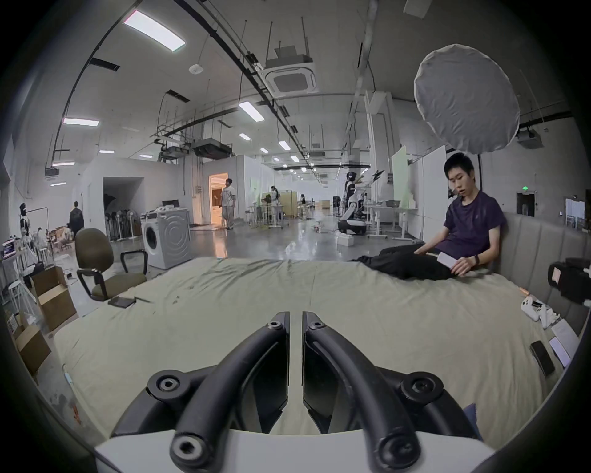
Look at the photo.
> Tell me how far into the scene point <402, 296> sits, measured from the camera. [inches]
I'd say 21 in.
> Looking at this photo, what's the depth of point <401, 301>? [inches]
It's roughly 20 in from the lens.
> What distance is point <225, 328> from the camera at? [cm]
Approximately 41 cm.
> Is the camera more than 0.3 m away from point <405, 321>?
Yes.
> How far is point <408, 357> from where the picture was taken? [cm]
About 29 cm.
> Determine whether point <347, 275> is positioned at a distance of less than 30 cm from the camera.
No.
